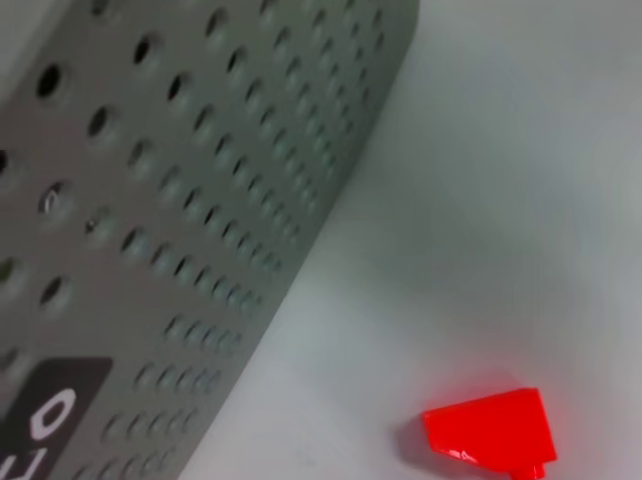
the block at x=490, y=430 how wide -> 1.9 centimeters.
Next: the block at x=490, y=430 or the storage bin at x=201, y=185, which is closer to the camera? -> The storage bin.
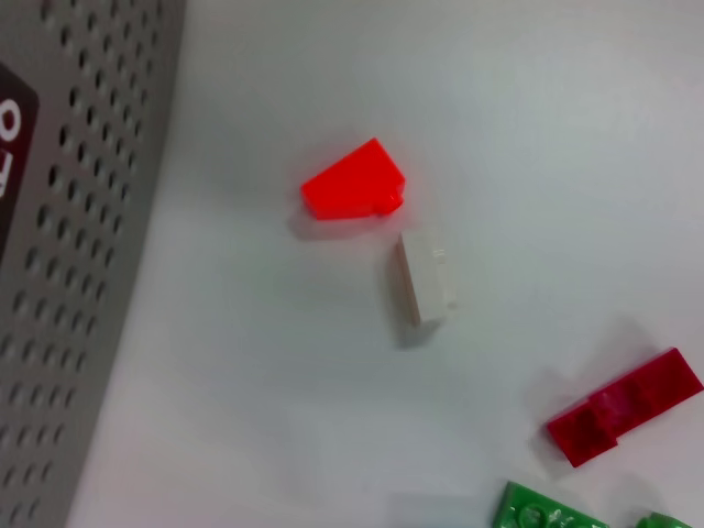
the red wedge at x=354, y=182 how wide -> 2.3 centimeters.
